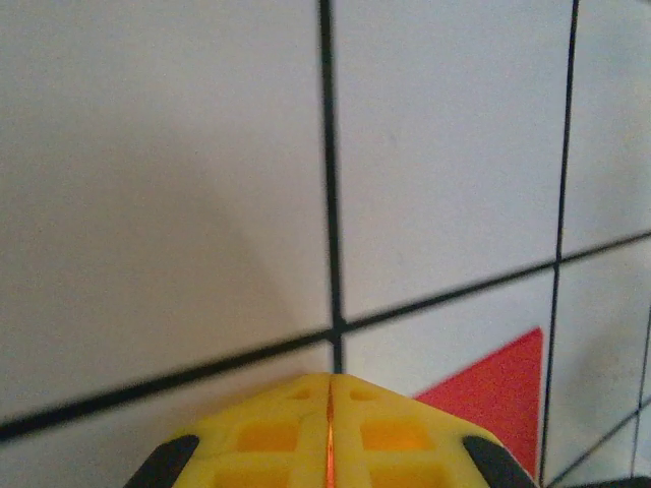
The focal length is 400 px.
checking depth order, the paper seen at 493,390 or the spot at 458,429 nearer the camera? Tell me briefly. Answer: Should be the spot at 458,429.
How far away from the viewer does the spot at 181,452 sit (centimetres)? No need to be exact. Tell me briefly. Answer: Roughly 6 centimeters from the viewpoint.
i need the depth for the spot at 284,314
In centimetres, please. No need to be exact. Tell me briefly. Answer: It's 9 centimeters away.
